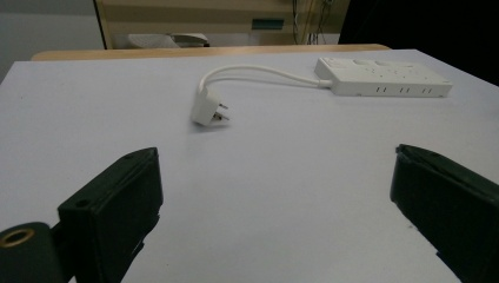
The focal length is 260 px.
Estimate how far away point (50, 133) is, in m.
0.250
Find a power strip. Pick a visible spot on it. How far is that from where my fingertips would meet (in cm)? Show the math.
Where the fingertips would meet: at (271, 158), depth ≈ 11.4 cm
Power strip: at (363, 78), depth ≈ 39.1 cm
Forward = object depth − fingertip depth = 39.1 − 11.4 = 27.7 cm
Right of the fingertips ≈ 16.5 cm
Down from the fingertips ≈ -10.5 cm
Total distance = √(forward² + right² + down²) = √(27.7² + 16.5² + (-10.5)²) = 33.9 cm
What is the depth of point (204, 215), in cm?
20.0
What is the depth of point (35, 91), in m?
0.303
